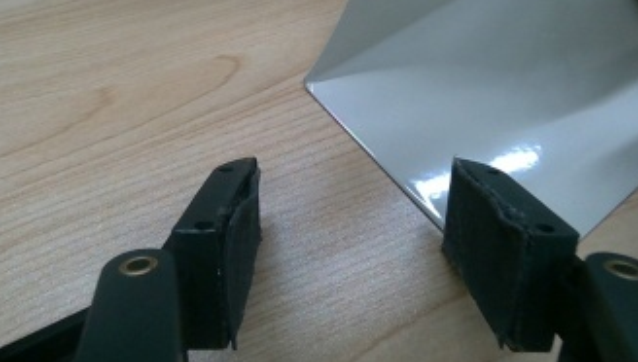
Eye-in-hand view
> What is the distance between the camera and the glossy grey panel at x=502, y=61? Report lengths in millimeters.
141 millimeters
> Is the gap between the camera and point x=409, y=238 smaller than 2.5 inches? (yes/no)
no
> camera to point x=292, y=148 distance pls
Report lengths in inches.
4.8 inches
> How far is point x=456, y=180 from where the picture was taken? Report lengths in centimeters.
9.0 centimeters
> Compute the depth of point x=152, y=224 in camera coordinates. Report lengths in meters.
0.110 meters
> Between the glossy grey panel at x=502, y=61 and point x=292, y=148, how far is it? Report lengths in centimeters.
7.8 centimeters
